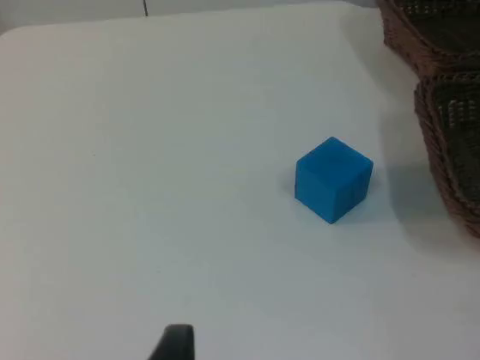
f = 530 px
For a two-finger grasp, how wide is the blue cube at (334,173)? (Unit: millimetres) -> roughly 72 millimetres
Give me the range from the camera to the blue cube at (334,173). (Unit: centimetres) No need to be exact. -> roughly 47 centimetres
